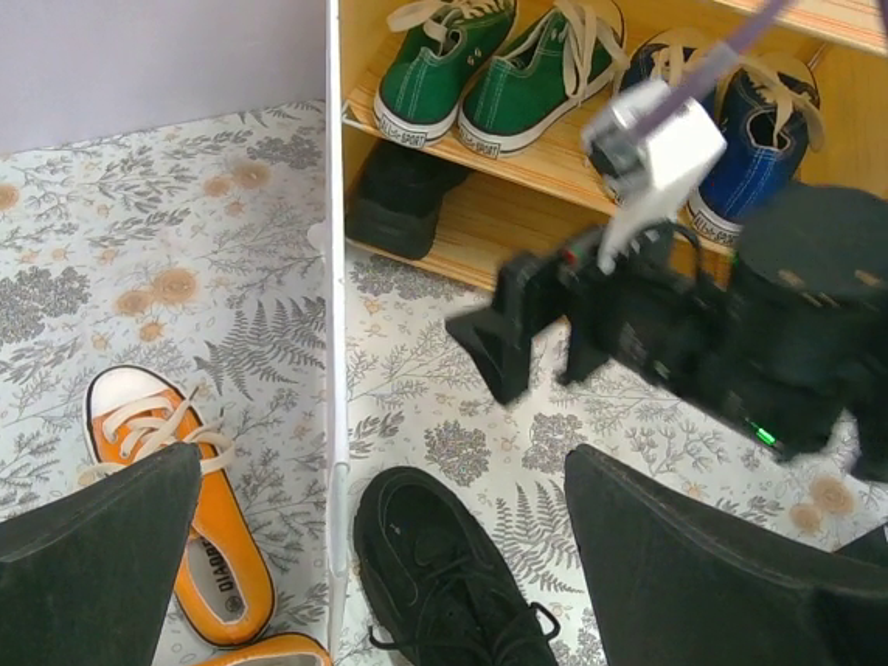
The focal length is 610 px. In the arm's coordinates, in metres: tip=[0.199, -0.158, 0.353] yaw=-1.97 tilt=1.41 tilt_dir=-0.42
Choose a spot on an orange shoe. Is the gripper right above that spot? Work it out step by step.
Orange shoe: at (137, 412)
Spot straight below the gripper: (329, 641)
Error right in the image: about -0.157 m
Error up in the image: about 0.157 m
Image right, in the arm's axes = (cos(yaw), sin(yaw)) = (cos(-1.97), sin(-1.97)) = (-0.389, -0.921)
Image up, in the arm's axes = (-sin(yaw), cos(yaw)) = (0.921, -0.389)
Move = error right * image right + error up * image up = -0.157 * (-0.389, -0.921) + 0.157 * (0.921, -0.389) = (0.206, 0.084) m
New position = tip + move = (0.199, -0.158) + (0.206, 0.084) = (0.405, -0.074) m
Distance to move = sqrt(0.206^2 + 0.084^2) = 0.222 m
Lined up (within 0.02 m)? 0.222 >= 0.02, so no
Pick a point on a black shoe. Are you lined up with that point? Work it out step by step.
Black shoe: at (393, 216)
Spot straight below the gripper: (329, 641)
Error right in the image: about 0.039 m
Error up in the image: about 0.357 m
Image right, in the arm's axes = (cos(yaw), sin(yaw)) = (cos(-1.97), sin(-1.97)) = (-0.389, -0.921)
Image up, in the arm's axes = (-sin(yaw), cos(yaw)) = (0.921, -0.389)
Move = error right * image right + error up * image up = 0.039 * (-0.389, -0.921) + 0.357 * (0.921, -0.389) = (0.314, -0.175) m
New position = tip + move = (0.199, -0.158) + (0.314, -0.175) = (0.513, -0.333) m
Distance to move = sqrt(0.314^2 + (-0.175)^2) = 0.359 m
Lined up (within 0.02 m)? 0.359 >= 0.02, so no
